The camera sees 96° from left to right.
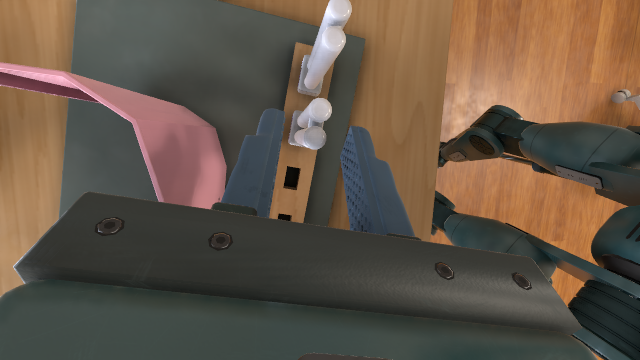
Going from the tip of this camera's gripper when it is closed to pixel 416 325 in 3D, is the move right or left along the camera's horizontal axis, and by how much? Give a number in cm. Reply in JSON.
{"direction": "right", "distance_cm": 2.1}

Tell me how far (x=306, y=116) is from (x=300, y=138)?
1.5 cm

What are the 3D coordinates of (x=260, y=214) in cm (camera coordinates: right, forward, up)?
(-1.8, 8.5, -1.0)

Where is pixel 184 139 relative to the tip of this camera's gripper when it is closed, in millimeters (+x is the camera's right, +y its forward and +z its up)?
(-87, 41, 3)

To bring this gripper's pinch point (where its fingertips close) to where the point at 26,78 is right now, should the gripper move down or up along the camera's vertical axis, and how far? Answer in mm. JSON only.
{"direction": "up", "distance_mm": 29}

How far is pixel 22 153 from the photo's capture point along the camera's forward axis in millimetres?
284

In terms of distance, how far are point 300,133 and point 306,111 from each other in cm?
2.3

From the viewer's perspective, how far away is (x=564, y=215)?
4.526 ft

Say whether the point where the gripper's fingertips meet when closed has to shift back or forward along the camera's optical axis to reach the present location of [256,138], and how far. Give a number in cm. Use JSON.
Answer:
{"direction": "back", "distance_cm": 3.6}

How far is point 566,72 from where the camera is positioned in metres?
1.270

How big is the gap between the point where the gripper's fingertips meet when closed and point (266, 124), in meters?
0.032

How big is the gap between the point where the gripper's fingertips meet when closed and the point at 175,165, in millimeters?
83

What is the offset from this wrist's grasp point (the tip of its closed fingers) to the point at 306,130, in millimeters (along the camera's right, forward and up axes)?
(-4, -2, 2)

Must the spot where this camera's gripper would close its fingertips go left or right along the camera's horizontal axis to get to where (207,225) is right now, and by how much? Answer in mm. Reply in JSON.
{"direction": "left", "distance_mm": 21}

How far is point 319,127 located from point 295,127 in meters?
0.119

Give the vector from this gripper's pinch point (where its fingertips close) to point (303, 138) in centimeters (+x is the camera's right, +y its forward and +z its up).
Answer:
(-0.6, -0.1, -0.2)

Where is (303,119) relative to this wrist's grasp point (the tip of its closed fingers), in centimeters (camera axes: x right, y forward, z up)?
(-0.8, 4.2, 1.7)

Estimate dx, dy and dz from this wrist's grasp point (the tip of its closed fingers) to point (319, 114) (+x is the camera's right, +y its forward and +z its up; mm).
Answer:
(3, -4, 10)

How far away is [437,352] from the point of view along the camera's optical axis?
0.165 ft

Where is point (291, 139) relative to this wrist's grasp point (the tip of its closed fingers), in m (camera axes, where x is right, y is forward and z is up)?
(-0.023, 0.116, 0.014)
